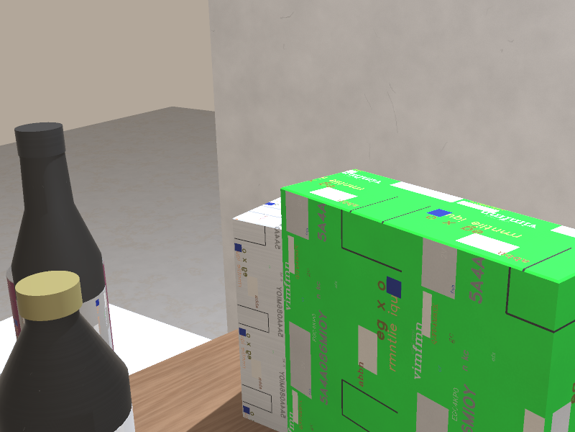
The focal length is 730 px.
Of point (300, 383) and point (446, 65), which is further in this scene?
point (446, 65)

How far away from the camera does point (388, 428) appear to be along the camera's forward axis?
13.95 inches

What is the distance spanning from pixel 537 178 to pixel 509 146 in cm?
4.2

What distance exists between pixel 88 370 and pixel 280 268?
17.1 cm

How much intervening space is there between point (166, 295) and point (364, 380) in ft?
8.036

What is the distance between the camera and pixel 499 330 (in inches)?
11.28

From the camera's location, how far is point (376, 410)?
359 millimetres

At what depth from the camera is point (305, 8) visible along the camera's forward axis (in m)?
0.823

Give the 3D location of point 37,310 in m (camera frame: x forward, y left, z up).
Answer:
(0.341, 0.118, -0.044)

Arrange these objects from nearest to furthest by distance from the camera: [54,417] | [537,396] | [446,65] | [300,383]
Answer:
[537,396], [54,417], [300,383], [446,65]

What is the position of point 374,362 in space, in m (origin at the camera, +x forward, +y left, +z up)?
(0.352, -0.042, -0.071)

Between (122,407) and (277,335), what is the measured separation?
16.4 cm

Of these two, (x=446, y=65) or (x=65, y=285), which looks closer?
(x=65, y=285)

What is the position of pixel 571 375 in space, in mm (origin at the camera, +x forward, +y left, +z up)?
(283, -111, -62)

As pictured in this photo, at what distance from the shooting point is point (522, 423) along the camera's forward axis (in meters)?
0.287

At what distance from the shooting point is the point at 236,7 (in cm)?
87.9

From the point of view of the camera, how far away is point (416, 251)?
0.313 metres

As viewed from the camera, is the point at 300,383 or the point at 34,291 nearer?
the point at 34,291

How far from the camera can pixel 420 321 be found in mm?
320

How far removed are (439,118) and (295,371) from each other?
43.1 cm

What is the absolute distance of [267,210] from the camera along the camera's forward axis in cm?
51.6

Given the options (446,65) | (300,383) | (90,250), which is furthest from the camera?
(446,65)

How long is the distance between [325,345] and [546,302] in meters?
0.141
